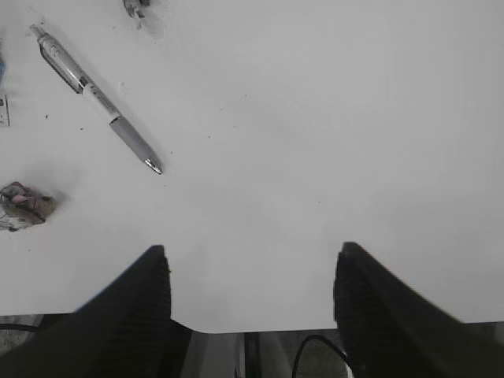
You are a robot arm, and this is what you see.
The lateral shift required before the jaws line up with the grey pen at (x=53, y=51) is 14.7 centimeters to the left.
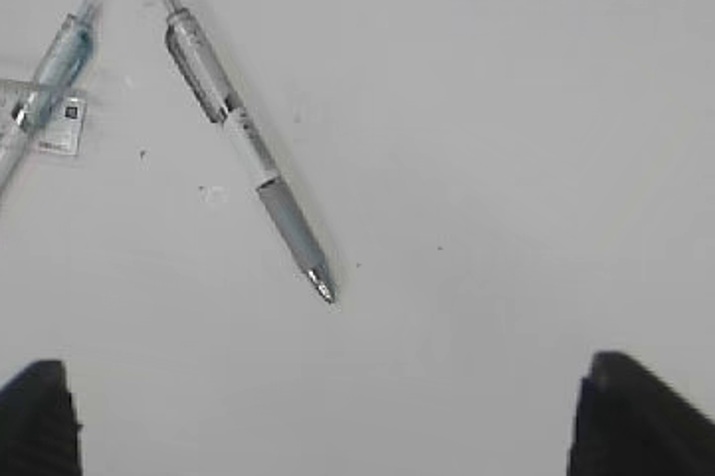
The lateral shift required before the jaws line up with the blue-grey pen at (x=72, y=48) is 9.9 centimeters to the left.
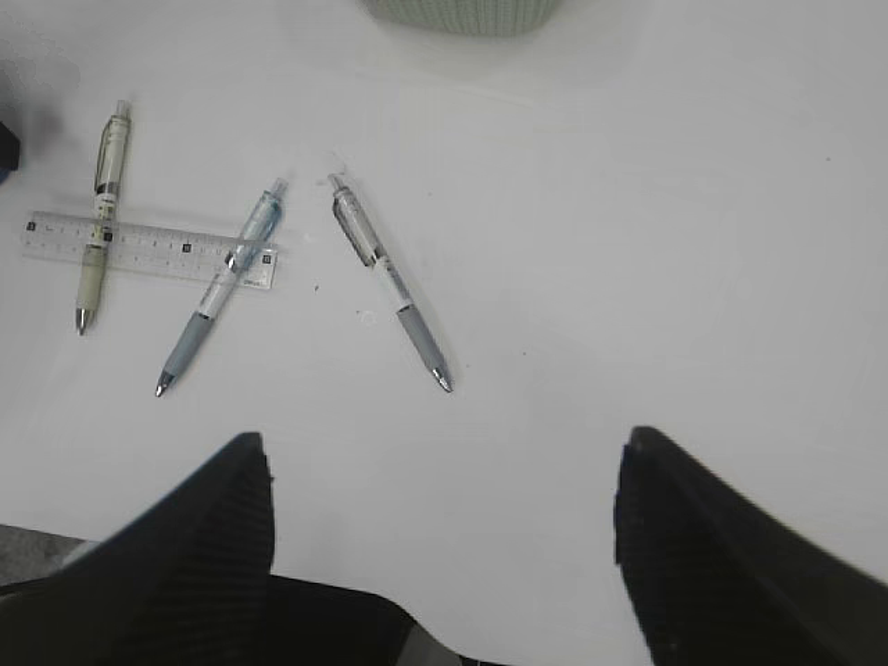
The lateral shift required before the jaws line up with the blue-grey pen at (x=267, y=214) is 10.0 centimeters to the left.
